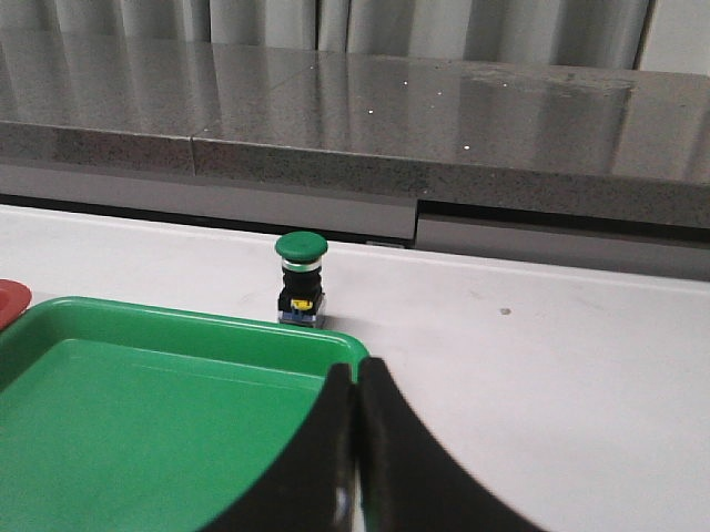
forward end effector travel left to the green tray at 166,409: 19.4 cm.
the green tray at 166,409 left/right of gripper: Left.
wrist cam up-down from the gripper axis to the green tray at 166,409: Down: 14.5 cm.
